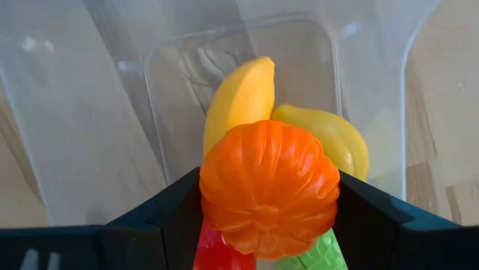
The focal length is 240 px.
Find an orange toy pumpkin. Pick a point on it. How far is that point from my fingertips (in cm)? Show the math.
Where the fingertips would meet: pixel (267, 177), depth: about 10.9 cm
Orange toy pumpkin: pixel (270, 177), depth: about 7.7 cm
Ahead = object depth - fingertip depth = 7.7 - 10.9 = -3.2 cm
Right of the fingertips: about -0.2 cm
Down from the fingertips: about -0.5 cm
Distance = sqrt(ahead^2 + right^2 + down^2) = sqrt((-3.2)^2 + (-0.2)^2 + (-0.5)^2) = 3.2 cm
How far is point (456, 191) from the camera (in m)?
0.159
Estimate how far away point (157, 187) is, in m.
0.173
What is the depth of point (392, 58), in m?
0.146
